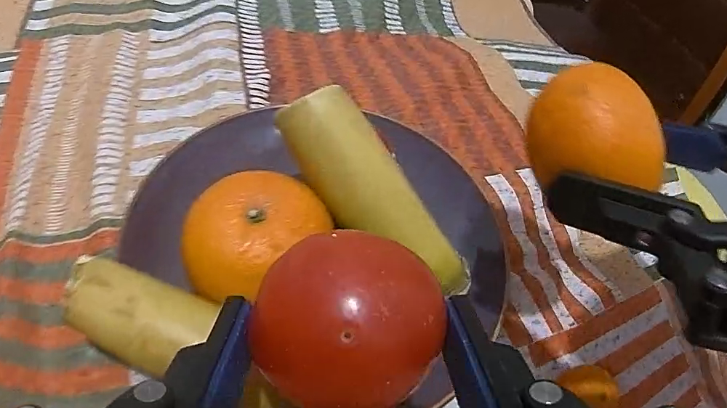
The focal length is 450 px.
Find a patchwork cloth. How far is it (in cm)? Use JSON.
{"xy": [124, 20], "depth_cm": 32.3}
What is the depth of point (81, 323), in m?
0.143
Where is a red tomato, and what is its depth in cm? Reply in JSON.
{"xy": [347, 328], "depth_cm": 9.2}
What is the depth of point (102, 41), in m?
0.305
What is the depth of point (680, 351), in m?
0.211
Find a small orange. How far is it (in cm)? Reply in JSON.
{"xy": [249, 217], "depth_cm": 17.3}
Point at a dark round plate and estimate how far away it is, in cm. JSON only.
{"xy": [246, 141], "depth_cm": 25.2}
